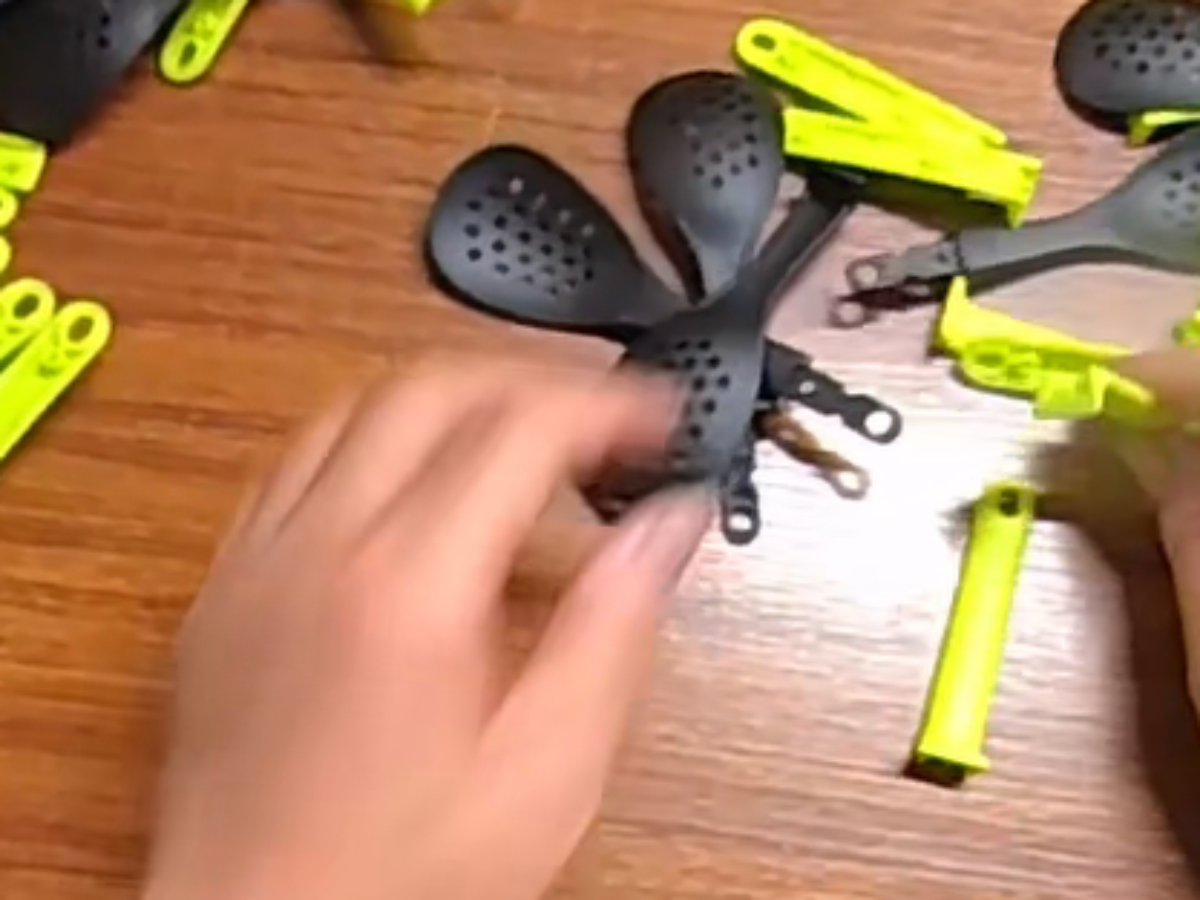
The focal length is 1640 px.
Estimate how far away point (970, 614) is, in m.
0.40
